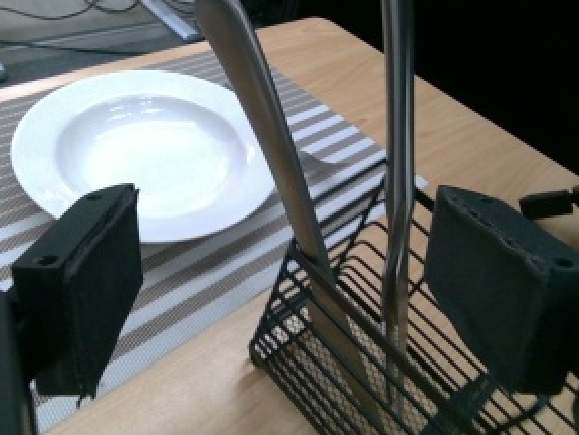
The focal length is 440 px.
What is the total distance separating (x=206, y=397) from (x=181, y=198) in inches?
6.24

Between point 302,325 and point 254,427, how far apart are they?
71 mm

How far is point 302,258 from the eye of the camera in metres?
0.180

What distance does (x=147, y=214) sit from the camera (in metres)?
0.330

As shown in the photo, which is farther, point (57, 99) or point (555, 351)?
point (57, 99)

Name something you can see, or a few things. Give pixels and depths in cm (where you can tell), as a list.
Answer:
- basket [314,331]
- broad handle [264,109]: 14.5 cm
- plate [133,150]: 37.3 cm

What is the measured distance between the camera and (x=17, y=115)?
383 millimetres

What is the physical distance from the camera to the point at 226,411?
0.254 meters

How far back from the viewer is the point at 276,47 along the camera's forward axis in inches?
22.59

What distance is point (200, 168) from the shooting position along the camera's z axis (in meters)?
0.376

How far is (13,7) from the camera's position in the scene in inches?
68.07

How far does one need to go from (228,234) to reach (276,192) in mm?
66

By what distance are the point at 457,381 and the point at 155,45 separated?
5.900 ft

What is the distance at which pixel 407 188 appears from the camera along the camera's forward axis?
20.0 centimetres

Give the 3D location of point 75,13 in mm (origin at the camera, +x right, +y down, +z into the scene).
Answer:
(-917, -874, 1797)

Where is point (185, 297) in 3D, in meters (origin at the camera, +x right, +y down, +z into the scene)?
(-0.072, 0.055, 0.298)

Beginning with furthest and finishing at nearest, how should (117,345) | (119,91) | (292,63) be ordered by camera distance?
(292,63) → (119,91) → (117,345)

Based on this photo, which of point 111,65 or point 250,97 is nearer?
point 250,97
